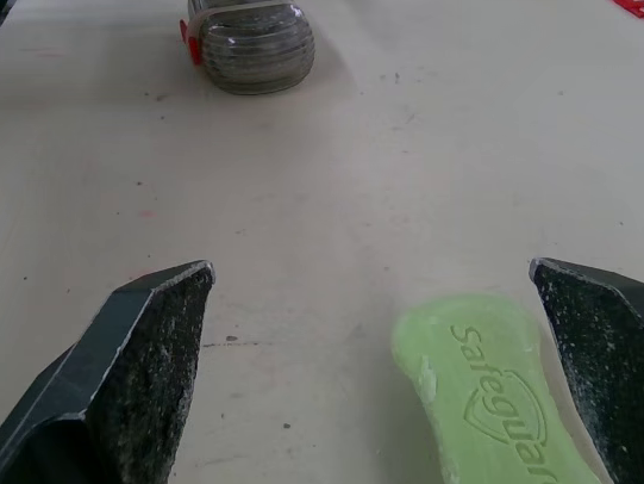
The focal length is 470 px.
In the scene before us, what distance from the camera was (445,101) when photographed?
28.5 cm

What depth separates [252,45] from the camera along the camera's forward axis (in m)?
0.25

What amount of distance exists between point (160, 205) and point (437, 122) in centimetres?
16.1

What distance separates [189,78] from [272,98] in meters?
0.06

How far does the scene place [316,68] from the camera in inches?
12.23

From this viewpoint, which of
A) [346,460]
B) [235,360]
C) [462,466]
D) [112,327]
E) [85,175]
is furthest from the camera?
[85,175]

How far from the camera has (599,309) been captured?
0.259 ft

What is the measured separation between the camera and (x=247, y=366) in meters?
0.16

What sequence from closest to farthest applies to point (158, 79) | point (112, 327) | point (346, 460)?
point (112, 327), point (346, 460), point (158, 79)

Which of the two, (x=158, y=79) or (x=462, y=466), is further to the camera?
(x=158, y=79)

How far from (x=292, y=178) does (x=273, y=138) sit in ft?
0.12

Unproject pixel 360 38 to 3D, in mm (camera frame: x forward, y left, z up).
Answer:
(341, -28, 149)

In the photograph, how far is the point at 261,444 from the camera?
146 mm

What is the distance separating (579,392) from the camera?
0.09 m

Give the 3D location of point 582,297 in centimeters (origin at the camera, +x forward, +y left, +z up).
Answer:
(8.4, -4.8, -1.0)

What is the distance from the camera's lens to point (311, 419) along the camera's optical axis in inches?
5.96

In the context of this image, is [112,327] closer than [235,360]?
Yes

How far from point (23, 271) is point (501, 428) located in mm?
191

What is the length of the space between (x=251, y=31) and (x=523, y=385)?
22.3cm

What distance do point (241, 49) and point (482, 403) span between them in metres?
0.21

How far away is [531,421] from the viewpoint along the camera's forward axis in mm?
128

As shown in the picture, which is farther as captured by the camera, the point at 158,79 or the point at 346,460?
the point at 158,79

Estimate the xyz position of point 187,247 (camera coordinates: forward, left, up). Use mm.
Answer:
(202, 58, -2)
